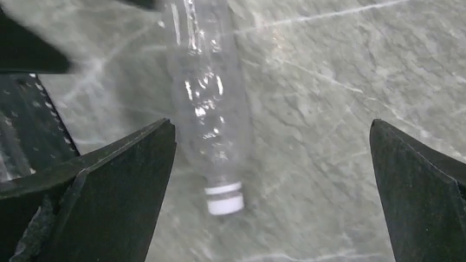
Q1. If the gripper was sweeping rightward in the camera view to line up with the bottle seen at (x=210, y=119) and stopped now, which describes its error, overshot or stopped short?
A1. overshot

Q2. Were the white cap seen at (x=218, y=207) dragged directly toward the gripper, would it drift left or right in this view?
A2. right

Q3. Suppose the white cap seen at (x=218, y=207) were carried across to the other side of the gripper. Would the gripper then be to the right of it, as the camera sees it?
A3. no

